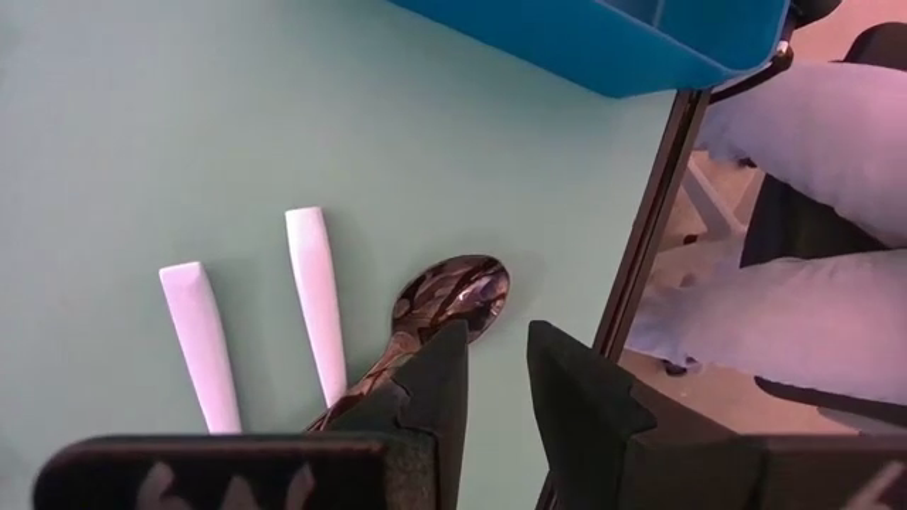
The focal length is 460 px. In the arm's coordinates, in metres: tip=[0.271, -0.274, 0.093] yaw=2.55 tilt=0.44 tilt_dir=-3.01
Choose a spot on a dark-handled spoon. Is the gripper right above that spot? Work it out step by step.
Dark-handled spoon: pixel (441, 301)
Spot straight below the gripper: (414, 293)
Offset right in the picture ≈ 0.011 m
Offset up in the picture ≈ -0.004 m
Picture right, in the arm's axes = (cos(yaw), sin(yaw)) = (cos(2.55), sin(2.55)) = (-0.830, 0.558)
Picture up, in the arm's axes = (-sin(yaw), cos(yaw)) = (-0.558, -0.830)
Move = offset right × picture right + offset up × picture up = 0.011 × (-0.830, 0.558) + (-0.004) × (-0.558, -0.830) = (-0.007, 0.009) m
Goal = tip + move = (0.271, -0.274) + (-0.007, 0.009) = (0.264, -0.265) m
Distance to move = √((-0.007)² + 0.009²) = 0.011 m
Lined up (within 0.02 m)? 0.011 < 0.02, so yes
